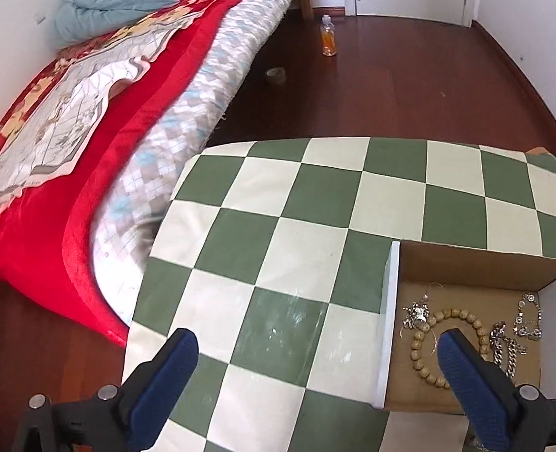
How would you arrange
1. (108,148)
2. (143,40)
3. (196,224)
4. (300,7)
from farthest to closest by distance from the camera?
(300,7) > (143,40) > (108,148) > (196,224)

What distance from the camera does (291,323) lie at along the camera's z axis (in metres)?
0.257

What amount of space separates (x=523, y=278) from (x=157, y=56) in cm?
79.5

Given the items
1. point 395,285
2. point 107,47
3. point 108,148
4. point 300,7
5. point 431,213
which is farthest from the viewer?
point 300,7

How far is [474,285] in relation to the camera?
0.227m

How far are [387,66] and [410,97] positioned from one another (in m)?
0.296

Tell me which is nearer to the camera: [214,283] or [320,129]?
[214,283]

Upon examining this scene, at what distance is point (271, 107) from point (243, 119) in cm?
12.9

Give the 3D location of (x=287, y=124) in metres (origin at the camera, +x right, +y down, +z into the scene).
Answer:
(0.029, -0.395, 1.087)

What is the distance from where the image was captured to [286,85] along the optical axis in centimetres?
124.1

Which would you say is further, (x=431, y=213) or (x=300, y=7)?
(x=300, y=7)

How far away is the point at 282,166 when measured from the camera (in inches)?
14.06

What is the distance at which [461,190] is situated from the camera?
287 mm

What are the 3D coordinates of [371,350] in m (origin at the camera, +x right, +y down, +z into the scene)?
(0.079, 0.108, 0.227)

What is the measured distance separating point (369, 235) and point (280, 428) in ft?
0.671

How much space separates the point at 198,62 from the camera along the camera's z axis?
0.549 m

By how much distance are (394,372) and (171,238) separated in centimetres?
28.3

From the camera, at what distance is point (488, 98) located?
0.994 meters

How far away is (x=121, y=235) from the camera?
1.134 ft

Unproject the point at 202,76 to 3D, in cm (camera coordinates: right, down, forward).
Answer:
(-16.3, -30.7, 53.4)

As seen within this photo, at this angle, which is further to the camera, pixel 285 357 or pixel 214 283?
pixel 214 283

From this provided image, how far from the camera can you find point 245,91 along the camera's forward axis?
127.7 centimetres

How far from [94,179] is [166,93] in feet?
0.741
